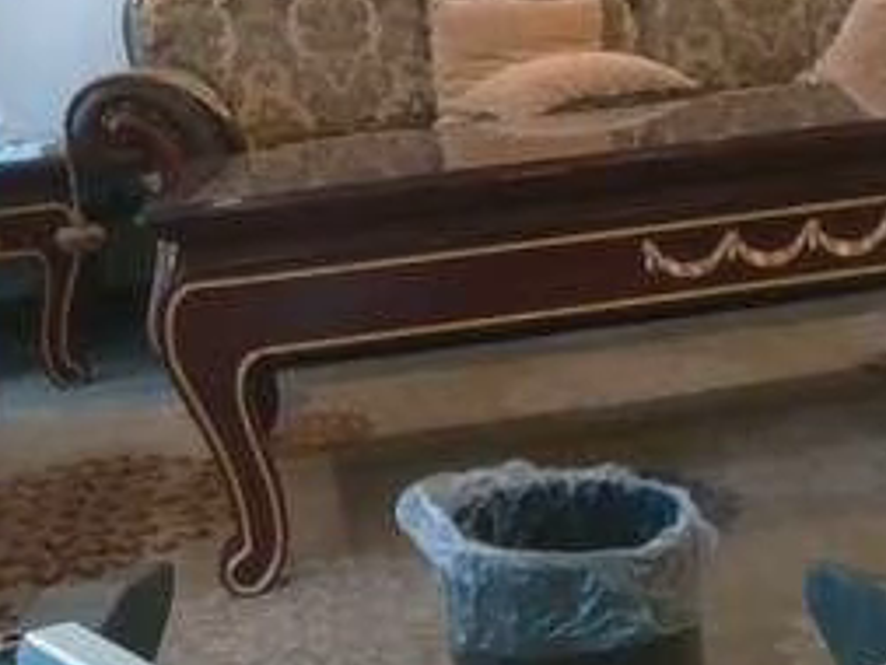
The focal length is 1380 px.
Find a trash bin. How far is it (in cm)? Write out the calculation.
Position in the image: (569, 568)
Edges: (442, 584), (698, 584)
Span in the image = 698 − 442 = 256 px
Actual span ≈ 20.6 cm
Depth = focal length × actual span / span in the image = 1380 × 20.6 / 256 = 111.0 cm
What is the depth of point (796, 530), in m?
1.780
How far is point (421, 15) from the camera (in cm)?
350.9
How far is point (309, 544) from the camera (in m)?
1.930
